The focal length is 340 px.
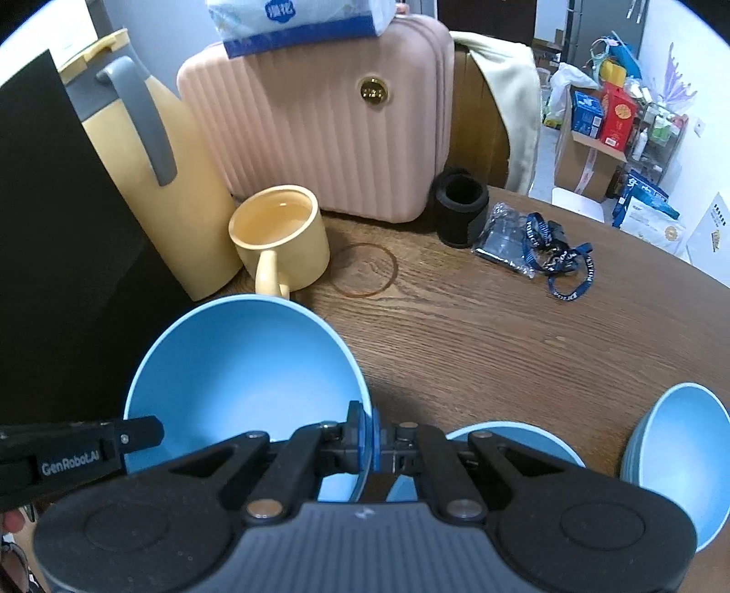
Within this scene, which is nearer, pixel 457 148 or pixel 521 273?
pixel 521 273

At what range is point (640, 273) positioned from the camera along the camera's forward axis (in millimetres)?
339

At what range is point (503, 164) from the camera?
1.661ft

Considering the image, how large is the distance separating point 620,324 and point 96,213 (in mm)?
515

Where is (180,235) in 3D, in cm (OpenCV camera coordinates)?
(-18.4, -9.3, 29.1)

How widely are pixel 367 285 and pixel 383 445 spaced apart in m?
0.273

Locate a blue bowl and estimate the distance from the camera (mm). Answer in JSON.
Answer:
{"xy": [242, 365], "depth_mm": 199}

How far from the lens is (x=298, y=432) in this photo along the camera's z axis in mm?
97

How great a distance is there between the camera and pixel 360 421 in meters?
0.119

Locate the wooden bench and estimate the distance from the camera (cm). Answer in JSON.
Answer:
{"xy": [479, 347], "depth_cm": 31.5}

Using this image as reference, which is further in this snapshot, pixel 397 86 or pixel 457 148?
pixel 457 148

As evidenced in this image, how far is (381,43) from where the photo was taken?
20.1cm

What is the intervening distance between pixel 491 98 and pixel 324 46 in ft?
1.089

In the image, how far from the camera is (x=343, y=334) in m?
0.335

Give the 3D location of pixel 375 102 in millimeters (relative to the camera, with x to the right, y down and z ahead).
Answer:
(8, -201, 254)

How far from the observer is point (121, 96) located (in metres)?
0.146

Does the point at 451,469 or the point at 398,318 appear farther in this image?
the point at 398,318

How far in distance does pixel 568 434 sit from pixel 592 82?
2092 mm

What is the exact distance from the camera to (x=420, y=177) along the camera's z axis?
0.320 m
